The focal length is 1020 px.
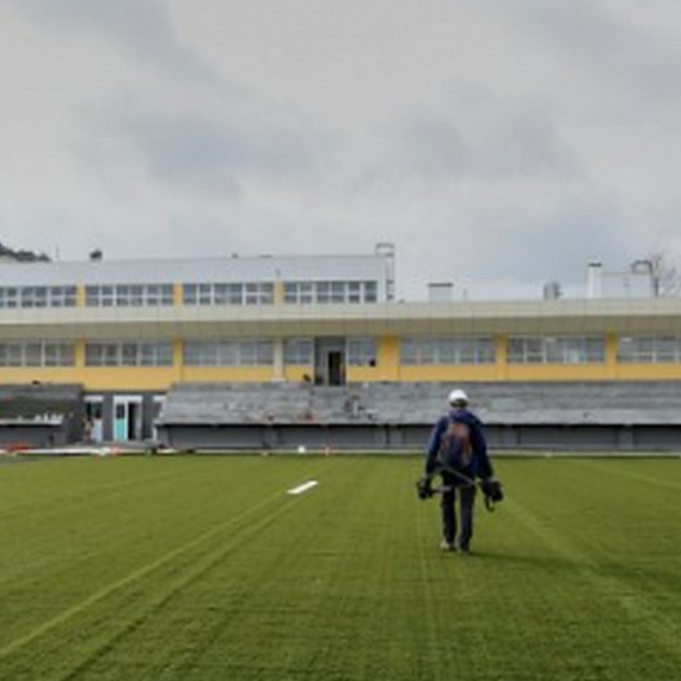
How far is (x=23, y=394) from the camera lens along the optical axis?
56.3 m

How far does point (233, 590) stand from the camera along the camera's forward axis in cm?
888

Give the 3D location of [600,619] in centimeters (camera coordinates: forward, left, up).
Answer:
(789, -192, -209)

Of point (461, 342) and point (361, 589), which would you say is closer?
point (361, 589)

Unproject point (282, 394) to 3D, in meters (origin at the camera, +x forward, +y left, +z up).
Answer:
(54.21, 3.14, -2.90)

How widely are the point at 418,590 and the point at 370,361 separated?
49342 millimetres

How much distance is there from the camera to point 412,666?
6400 millimetres

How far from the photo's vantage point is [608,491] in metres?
21.7

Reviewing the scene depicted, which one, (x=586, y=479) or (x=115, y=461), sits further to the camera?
(x=115, y=461)

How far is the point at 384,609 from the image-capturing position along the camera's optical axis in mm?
8168

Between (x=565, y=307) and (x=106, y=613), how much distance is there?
49962 millimetres

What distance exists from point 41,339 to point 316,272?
19439mm

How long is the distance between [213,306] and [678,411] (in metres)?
25.6

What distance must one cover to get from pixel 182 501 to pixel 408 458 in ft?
75.6

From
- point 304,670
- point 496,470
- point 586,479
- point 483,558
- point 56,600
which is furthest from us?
point 496,470

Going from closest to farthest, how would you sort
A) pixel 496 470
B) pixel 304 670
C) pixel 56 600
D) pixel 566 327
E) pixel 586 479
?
pixel 304 670 < pixel 56 600 < pixel 586 479 < pixel 496 470 < pixel 566 327

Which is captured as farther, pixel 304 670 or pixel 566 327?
pixel 566 327

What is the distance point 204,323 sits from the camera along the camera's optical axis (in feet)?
186

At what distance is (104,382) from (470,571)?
50682mm

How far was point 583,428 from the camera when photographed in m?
48.9

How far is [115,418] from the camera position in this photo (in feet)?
189

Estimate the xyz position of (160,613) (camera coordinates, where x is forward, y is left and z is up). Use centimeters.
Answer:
(784, 140, -212)

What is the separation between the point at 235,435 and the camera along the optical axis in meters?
50.2
